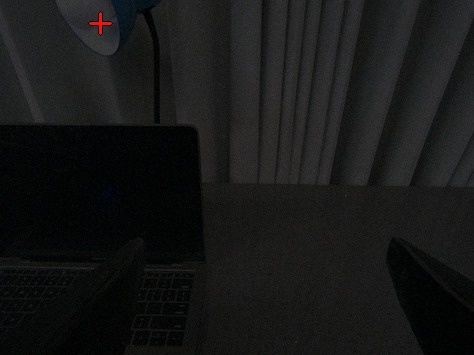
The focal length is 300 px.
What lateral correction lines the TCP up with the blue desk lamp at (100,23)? Left by 177 mm
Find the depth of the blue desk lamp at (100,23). 358 mm
